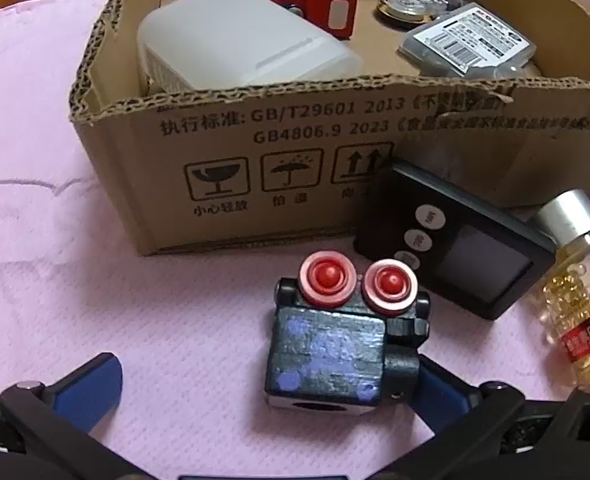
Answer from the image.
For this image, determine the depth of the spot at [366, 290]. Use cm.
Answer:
I'd estimate 13.8 centimetres.
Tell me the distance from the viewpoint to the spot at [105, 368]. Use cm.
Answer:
Depth: 12.1 centimetres.
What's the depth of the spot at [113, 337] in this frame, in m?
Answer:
Looks like 0.149 metres.
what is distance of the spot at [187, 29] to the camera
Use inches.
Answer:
Roughly 6.4 inches.
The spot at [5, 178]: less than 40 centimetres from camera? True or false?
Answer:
true
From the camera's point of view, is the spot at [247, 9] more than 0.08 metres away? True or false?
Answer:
true
